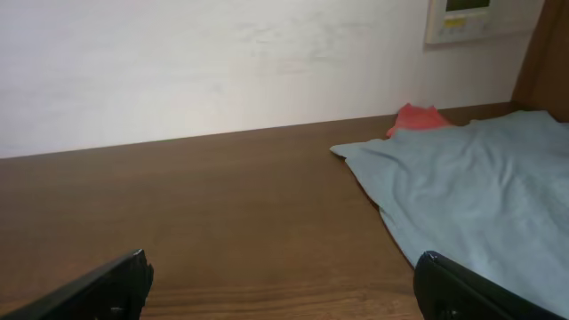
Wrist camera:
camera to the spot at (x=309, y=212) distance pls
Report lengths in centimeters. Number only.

37.3

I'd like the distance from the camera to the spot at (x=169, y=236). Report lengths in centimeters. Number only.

36.2

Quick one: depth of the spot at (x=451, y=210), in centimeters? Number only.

33.2

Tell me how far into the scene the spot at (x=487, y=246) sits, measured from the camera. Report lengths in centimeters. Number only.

27.8

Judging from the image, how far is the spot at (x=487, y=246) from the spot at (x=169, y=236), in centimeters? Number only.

35.2

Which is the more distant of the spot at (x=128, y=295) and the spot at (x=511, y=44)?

spot at (x=511, y=44)

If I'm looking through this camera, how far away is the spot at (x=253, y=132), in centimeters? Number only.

61.5

